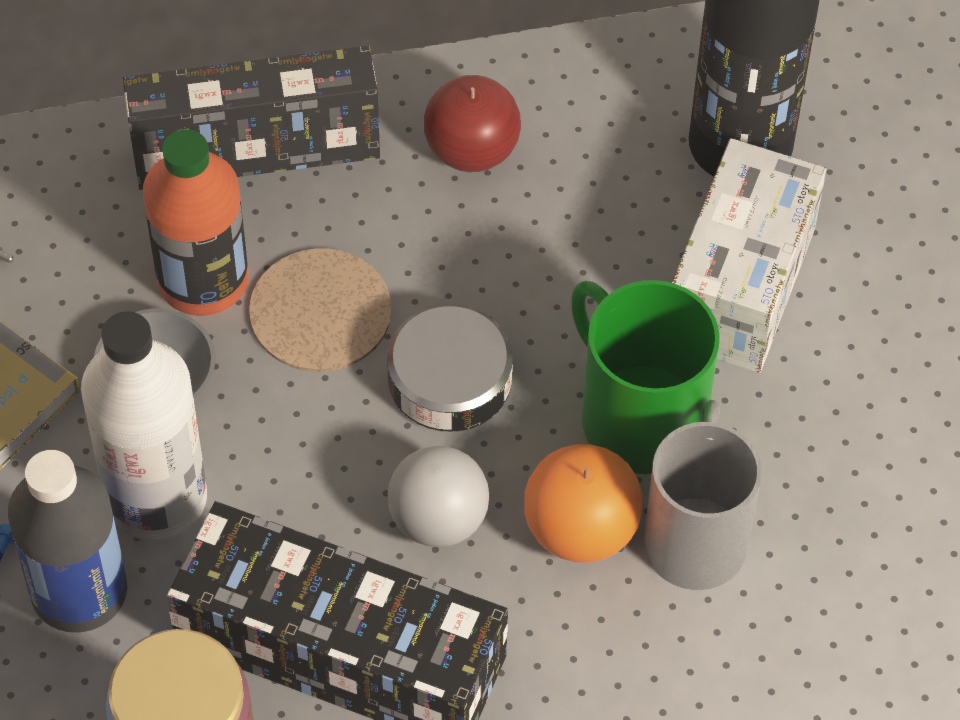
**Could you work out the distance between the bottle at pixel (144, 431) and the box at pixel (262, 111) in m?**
0.31 m

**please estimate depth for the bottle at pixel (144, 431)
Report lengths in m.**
1.81 m

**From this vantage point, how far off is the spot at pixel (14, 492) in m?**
1.82 m

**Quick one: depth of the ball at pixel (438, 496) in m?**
1.89 m

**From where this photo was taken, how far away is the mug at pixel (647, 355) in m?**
1.99 m

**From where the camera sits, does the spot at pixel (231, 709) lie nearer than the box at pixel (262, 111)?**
Yep

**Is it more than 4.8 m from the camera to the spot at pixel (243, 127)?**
Nope

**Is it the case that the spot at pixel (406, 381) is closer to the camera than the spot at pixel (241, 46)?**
Yep

